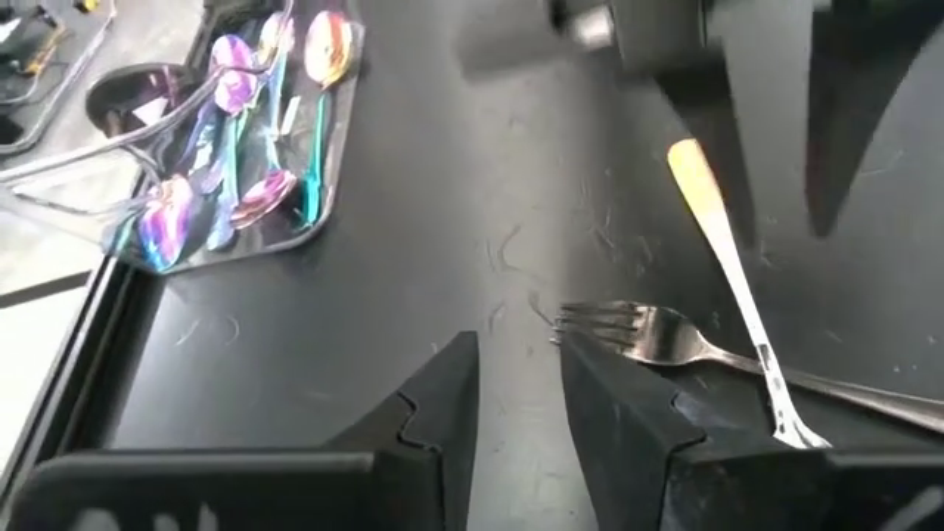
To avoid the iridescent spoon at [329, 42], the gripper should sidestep right.
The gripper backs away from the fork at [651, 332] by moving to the left.
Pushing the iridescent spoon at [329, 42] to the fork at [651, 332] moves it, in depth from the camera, closer
